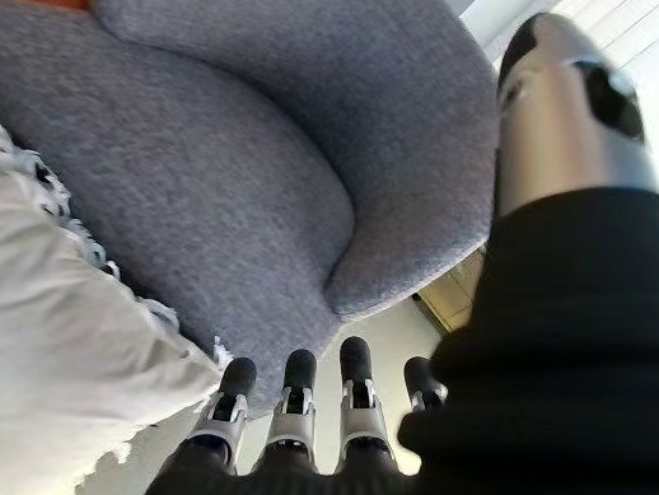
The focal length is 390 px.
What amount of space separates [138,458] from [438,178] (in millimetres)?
668

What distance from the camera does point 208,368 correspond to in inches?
15.84

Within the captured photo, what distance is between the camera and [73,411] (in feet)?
1.140

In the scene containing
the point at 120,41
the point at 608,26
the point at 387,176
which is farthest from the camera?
the point at 608,26

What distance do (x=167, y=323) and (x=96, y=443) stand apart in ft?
0.425

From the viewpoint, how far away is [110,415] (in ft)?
1.168

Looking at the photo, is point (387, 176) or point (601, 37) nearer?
point (387, 176)

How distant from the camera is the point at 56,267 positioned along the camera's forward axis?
14.58 inches

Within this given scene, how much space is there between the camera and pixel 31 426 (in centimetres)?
34.6

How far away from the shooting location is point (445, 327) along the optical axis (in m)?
1.632

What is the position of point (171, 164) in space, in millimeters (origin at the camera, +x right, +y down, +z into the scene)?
(-195, -101, 486)

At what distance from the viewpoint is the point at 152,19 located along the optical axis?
23.30 inches

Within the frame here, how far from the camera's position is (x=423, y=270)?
522 mm

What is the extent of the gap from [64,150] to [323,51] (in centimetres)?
55.6

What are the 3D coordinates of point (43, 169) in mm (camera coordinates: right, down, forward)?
(-311, -84, 431)

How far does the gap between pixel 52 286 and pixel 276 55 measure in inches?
24.24

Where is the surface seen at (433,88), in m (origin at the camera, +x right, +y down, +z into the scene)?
(0.209, -0.321, 0.812)

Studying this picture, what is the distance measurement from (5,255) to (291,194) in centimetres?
38.7

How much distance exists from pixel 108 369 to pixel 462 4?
0.925 m

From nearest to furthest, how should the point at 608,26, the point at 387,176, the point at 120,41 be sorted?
the point at 120,41 → the point at 387,176 → the point at 608,26

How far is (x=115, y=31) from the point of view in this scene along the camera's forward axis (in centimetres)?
57.2

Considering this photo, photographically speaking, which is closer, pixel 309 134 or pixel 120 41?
pixel 120 41

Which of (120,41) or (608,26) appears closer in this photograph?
(120,41)
